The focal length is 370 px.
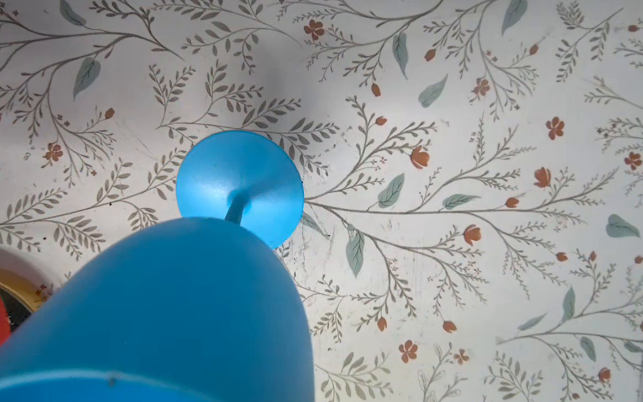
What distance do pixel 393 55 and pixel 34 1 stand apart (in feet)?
0.91

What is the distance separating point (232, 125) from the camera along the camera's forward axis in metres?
0.30

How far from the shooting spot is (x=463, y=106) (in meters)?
0.31

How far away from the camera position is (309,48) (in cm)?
30.1

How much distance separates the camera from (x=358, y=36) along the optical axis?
0.996 ft

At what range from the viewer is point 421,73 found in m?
0.31

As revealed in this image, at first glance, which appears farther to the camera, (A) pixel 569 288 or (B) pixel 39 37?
(A) pixel 569 288

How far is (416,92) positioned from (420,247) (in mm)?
118

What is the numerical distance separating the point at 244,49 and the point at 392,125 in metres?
0.13

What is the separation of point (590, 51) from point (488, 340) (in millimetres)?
242

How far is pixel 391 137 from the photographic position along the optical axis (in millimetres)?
305

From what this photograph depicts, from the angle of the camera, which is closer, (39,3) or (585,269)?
(39,3)

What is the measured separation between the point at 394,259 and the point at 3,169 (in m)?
0.31

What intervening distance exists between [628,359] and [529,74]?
24.5 cm

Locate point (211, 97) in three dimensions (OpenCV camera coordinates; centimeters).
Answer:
(-8.7, -7.6, 29.5)

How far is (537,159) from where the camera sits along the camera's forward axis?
0.32 meters

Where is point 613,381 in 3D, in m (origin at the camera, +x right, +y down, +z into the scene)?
(0.253, 0.147, 0.318)

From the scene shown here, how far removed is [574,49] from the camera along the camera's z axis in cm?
31.7

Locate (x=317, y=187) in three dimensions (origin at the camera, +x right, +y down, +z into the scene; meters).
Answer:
(-0.004, -0.010, 0.301)

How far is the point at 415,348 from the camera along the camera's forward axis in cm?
30.6
